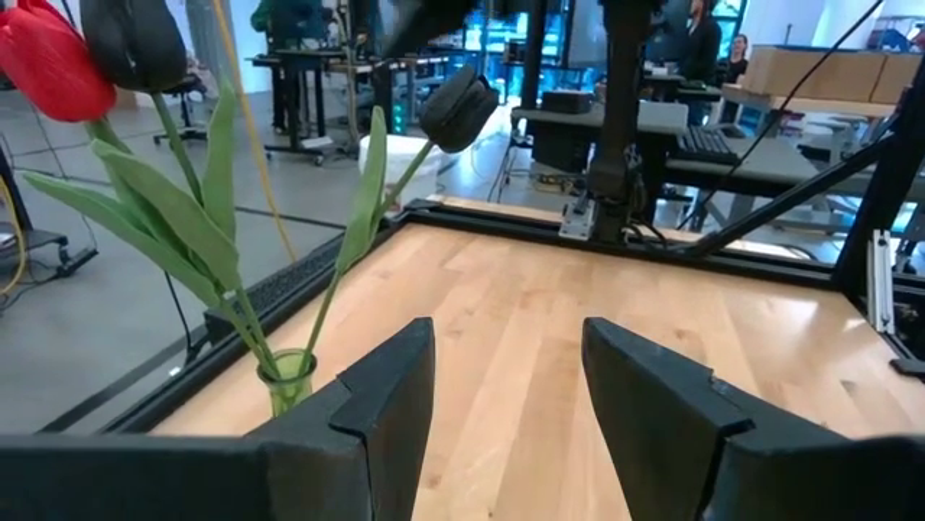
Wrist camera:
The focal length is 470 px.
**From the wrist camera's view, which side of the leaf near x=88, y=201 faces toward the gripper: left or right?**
right

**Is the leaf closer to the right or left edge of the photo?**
left

